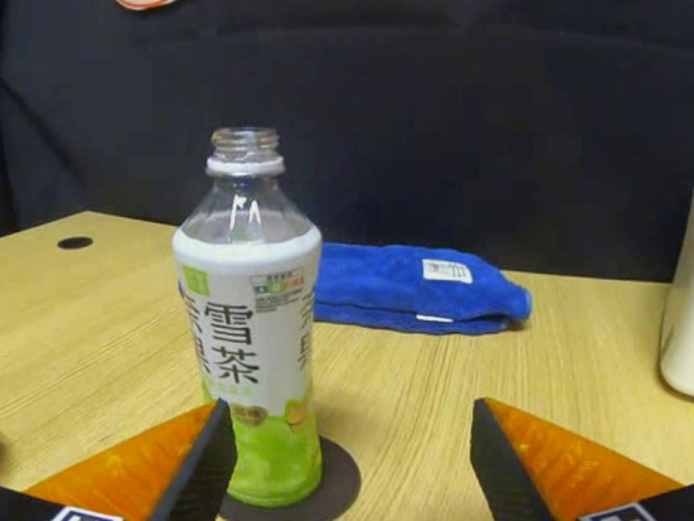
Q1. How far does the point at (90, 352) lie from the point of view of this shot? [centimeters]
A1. 34.8

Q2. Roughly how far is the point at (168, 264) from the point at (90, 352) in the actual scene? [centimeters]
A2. 20.6

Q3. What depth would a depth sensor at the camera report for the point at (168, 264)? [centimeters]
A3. 53.6

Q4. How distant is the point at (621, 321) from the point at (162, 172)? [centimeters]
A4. 60.8

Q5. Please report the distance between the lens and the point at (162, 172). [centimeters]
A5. 63.0

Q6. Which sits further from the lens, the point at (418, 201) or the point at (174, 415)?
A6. point at (418, 201)

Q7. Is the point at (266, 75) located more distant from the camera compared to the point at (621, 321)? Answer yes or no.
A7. yes

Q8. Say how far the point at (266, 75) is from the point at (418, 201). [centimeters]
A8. 23.8

